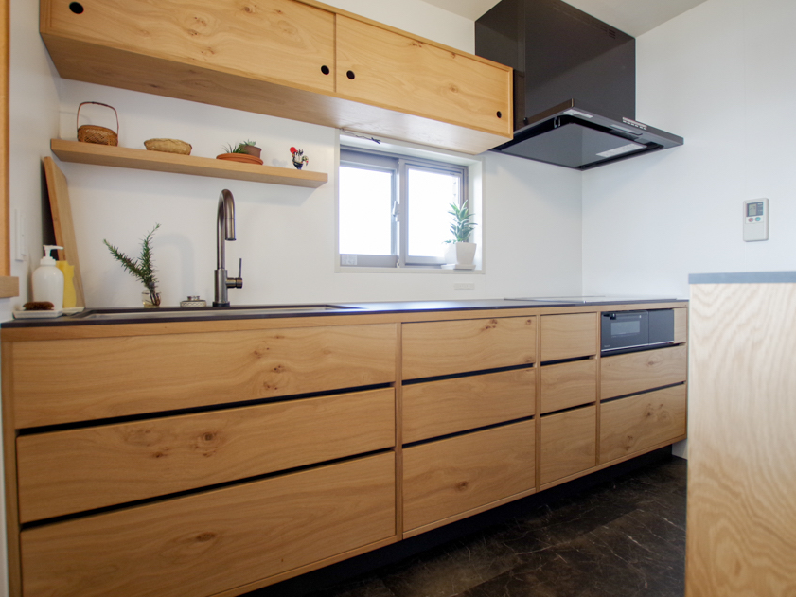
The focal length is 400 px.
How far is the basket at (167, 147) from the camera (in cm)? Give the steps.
Edges: (143, 142), (191, 148)
True span ~ 17.6 cm
Span in the image = sqrt((191 - 143)**2 + (148 - 142)**2) = 48 px
Distance = focal length * true span / span in the image = 400 * 17.6 / 48 = 146.7 cm
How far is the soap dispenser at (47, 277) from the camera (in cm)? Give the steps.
Edges: (54, 245), (54, 310)
True span ~ 17.0 cm
Span in the image = 310 - 245 = 65 px
Distance = focal length * true span / span in the image = 400 * 17.0 / 65 = 104.6 cm
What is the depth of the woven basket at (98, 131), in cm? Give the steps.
Edges: (97, 101), (97, 143)
True span ~ 14.2 cm
Span in the image = 143 - 101 = 42 px
Distance = focal length * true span / span in the image = 400 * 14.2 / 42 = 135.2 cm
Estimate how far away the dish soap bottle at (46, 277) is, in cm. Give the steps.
Edges: (54, 245), (54, 310)
True span ~ 17.0 cm
Span in the image = 310 - 245 = 65 px
Distance = focal length * true span / span in the image = 400 * 17.0 / 65 = 104.6 cm
